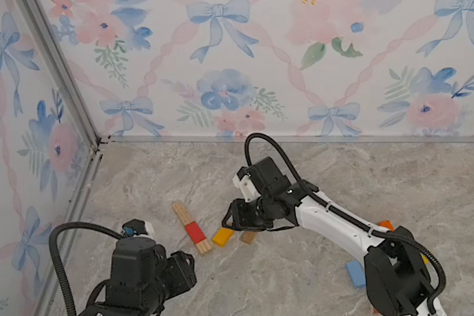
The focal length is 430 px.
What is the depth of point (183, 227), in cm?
104.2
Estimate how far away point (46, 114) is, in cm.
103.9
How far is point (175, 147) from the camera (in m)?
1.22
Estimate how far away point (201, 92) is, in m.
1.15
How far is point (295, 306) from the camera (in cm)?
92.5
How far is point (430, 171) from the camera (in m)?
1.17
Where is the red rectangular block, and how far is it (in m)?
(194, 230), 1.041 m
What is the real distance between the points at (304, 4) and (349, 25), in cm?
11.8
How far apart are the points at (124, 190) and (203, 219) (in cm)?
23.5
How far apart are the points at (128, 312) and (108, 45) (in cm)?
71.6
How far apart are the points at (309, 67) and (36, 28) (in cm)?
63.3
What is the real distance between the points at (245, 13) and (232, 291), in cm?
62.8
